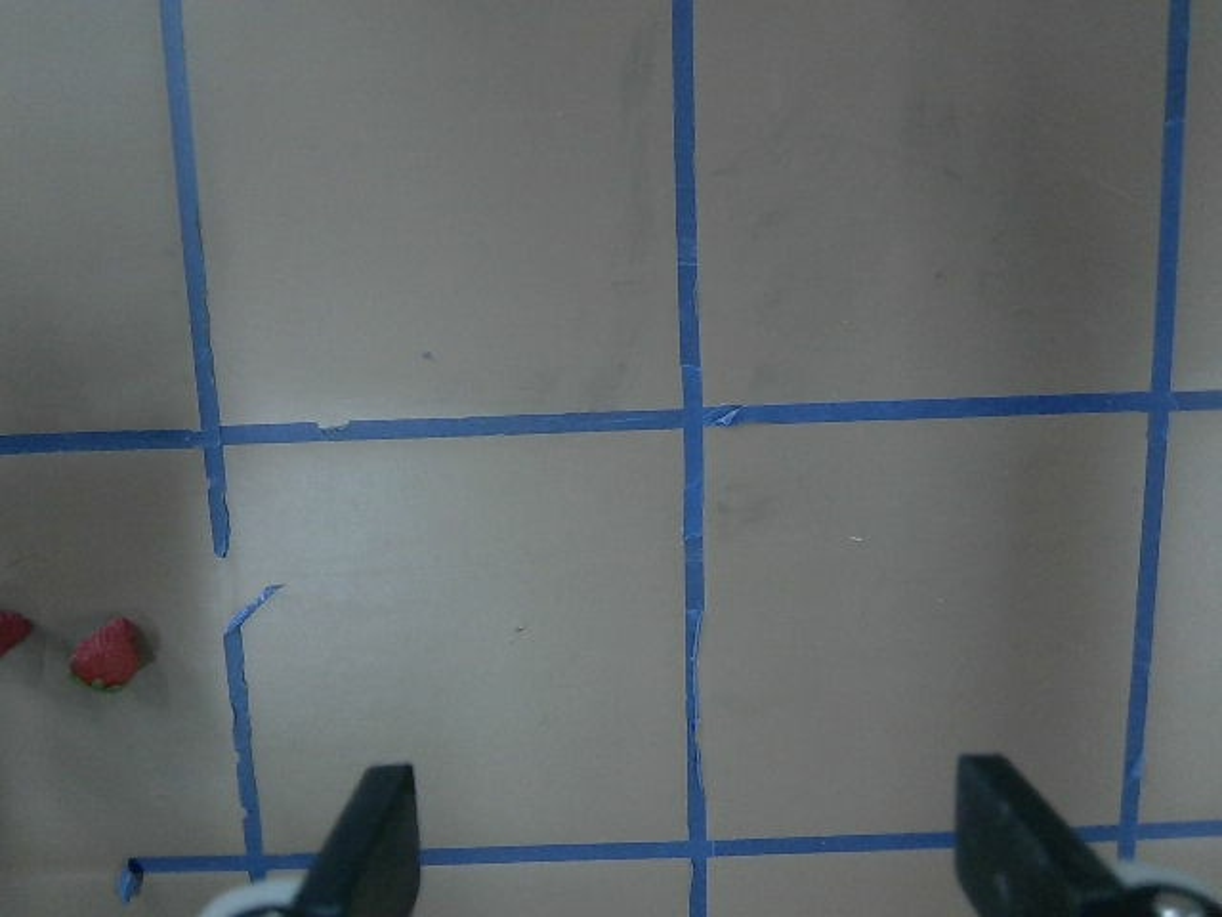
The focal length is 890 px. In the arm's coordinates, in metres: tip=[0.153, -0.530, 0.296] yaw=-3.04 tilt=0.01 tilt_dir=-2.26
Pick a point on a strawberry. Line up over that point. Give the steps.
Strawberry: at (104, 663)
Going straight down, the gripper lands at: (639, 518)
Error right in the picture ≈ -0.270 m
Error up in the picture ≈ -0.063 m
Picture right, in the arm's axes = (cos(yaw), sin(yaw)) = (cos(-3.04), sin(-3.04)) = (-0.995, -0.101)
Picture up, in the arm's axes = (-sin(yaw), cos(yaw)) = (0.101, -0.995)
Move = error right × picture right + error up × picture up = -0.270 × (-0.995, -0.101) + (-0.063) × (0.101, -0.995) = (0.262, 0.090) m
Goal = tip + move = (0.153, -0.530) + (0.262, 0.090) = (0.415, -0.440) m
Length of the move = √(0.262² + 0.090²) = 0.277 m
Lined up to begin with (within 0.02 m)? 0.277 ≥ 0.02, so no
